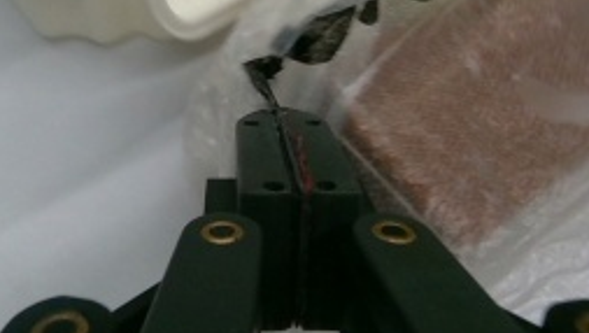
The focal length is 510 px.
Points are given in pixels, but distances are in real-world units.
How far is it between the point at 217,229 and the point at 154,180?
0.085m

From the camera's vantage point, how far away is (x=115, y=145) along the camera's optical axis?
15.4cm

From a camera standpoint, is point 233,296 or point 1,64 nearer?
point 233,296

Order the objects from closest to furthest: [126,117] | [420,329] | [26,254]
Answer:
[420,329] < [26,254] < [126,117]

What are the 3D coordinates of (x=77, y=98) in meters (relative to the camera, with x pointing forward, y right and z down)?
(0.160, -0.072, -0.022)

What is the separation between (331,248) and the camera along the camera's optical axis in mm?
81

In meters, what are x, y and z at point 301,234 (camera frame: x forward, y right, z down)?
(0.081, 0.001, 0.010)

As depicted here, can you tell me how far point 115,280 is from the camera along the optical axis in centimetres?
13.5

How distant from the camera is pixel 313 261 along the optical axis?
8.1cm

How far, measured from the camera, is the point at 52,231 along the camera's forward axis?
0.454ft

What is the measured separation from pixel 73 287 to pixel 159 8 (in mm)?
82

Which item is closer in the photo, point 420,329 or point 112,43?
point 420,329

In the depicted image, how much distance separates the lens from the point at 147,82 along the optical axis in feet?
0.550

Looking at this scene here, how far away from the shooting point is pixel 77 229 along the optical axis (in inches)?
5.51

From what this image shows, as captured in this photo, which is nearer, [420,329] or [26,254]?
[420,329]

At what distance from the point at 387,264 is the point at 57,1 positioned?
0.442 feet

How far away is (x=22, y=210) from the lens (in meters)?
0.139

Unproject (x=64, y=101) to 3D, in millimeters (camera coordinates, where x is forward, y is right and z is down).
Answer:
(159, -77, -21)

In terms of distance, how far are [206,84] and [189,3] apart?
44mm

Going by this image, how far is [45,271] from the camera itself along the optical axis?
13.3 cm

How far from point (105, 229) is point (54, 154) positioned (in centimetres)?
3.1

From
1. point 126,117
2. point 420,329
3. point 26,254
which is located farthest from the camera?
point 126,117

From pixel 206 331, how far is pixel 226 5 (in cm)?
12.6
